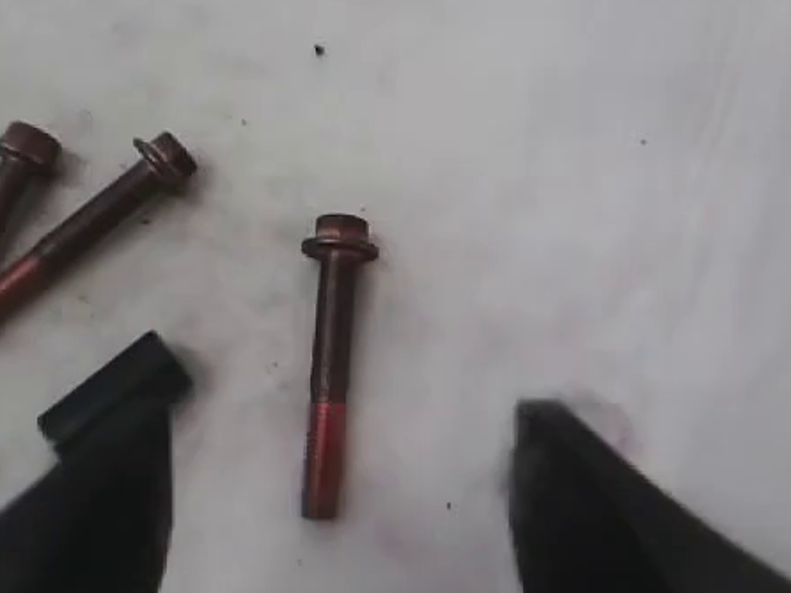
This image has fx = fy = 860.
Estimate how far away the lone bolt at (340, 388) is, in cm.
21.3
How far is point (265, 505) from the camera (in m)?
0.212
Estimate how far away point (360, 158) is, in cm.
24.8
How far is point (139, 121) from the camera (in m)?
0.252
